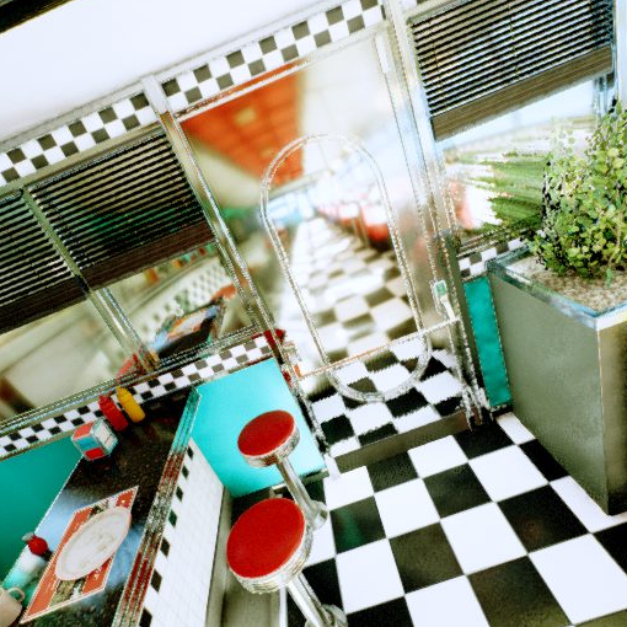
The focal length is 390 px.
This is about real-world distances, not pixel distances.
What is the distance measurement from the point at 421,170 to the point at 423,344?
1.06 metres

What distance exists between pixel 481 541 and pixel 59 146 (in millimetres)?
3004

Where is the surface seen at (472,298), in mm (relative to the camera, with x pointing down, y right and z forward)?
(-93, 999, 2491)

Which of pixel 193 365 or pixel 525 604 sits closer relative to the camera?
pixel 525 604

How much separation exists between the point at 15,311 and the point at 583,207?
2932mm

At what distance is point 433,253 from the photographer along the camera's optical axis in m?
2.33

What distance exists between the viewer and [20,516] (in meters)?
2.78

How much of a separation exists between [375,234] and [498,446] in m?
1.65

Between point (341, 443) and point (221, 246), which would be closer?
point (221, 246)

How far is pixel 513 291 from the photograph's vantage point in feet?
7.06

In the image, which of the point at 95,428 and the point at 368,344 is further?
the point at 368,344

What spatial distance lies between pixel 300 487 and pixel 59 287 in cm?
185

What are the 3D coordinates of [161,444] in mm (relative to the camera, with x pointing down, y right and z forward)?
(669, -774, 1971)

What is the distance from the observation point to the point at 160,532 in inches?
61.4

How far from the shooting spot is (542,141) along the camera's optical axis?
87.3 inches

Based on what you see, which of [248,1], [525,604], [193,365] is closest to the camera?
[248,1]

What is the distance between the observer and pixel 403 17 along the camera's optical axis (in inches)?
73.2

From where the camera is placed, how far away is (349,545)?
7.79 feet

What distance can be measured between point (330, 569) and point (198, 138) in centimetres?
250

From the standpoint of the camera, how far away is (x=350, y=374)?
262 cm

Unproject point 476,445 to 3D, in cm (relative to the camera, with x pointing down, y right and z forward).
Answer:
(92, 112, 270)

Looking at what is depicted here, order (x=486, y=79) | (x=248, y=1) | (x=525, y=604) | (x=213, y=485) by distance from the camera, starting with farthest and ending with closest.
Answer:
(x=213, y=485) → (x=486, y=79) → (x=525, y=604) → (x=248, y=1)

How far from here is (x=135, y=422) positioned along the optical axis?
227 cm
